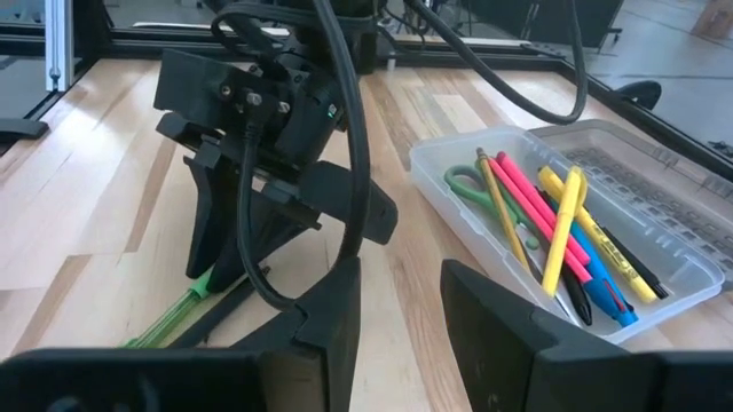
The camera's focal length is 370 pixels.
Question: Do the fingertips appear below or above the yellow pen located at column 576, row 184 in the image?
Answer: Below.

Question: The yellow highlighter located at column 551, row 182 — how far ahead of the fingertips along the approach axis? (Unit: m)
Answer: 0.217 m.

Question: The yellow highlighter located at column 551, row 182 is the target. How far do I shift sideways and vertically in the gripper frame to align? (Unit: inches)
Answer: Right 5.9 in; down 1.4 in.

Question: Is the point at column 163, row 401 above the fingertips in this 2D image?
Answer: No.

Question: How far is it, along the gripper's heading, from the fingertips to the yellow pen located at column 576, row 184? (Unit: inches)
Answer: 7.9 in.

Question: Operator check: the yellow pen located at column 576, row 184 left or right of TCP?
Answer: Right.

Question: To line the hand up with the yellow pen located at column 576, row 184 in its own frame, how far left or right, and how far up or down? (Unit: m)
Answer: Right 0.162 m; down 0.033 m.

